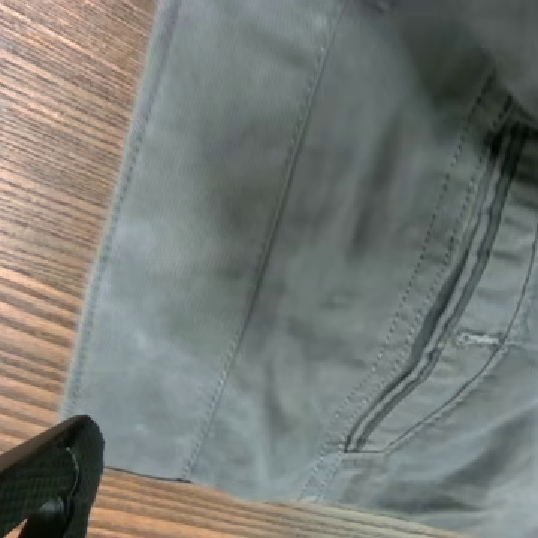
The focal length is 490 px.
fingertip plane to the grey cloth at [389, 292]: 8.3 centimetres
